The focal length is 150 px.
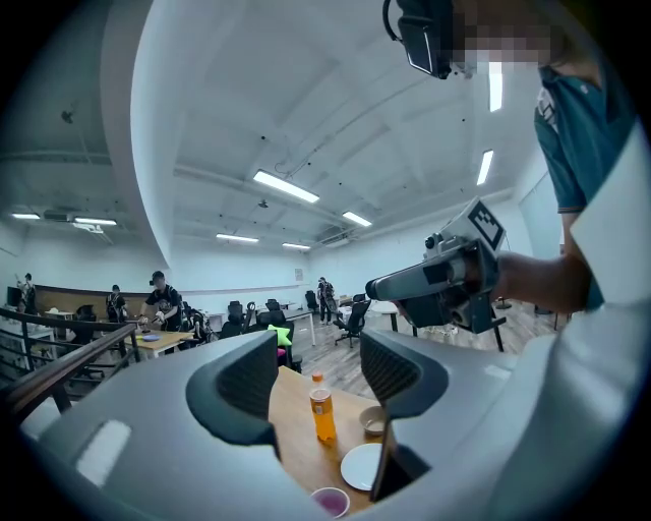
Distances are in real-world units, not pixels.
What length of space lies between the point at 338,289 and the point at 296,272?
2.082 meters

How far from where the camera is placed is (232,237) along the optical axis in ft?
12.757

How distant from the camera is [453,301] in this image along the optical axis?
146 mm

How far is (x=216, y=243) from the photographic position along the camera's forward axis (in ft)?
15.568

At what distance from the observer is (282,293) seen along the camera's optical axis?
6252mm

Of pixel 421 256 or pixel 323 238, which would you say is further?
pixel 323 238

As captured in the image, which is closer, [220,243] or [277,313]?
[277,313]

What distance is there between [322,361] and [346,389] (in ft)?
2.903

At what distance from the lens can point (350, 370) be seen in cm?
189.1

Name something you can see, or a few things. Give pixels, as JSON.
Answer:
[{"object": "plate", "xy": [362, 466]}, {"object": "orange bottle", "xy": [322, 407]}, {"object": "pink cup", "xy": [330, 502]}, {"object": "tan bowl", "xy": [373, 420]}]

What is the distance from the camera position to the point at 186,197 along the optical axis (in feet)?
9.100

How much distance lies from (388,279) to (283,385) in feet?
2.867

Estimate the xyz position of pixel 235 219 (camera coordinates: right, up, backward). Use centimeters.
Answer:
(-263.1, 115.8, -422.9)

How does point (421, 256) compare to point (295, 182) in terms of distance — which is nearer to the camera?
point (295, 182)

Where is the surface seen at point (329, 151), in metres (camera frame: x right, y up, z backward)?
(0.143, 2.080, -2.635)

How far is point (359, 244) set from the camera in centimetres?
581.1

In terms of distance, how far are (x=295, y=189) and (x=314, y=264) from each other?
4912 mm

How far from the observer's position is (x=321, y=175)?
3268mm
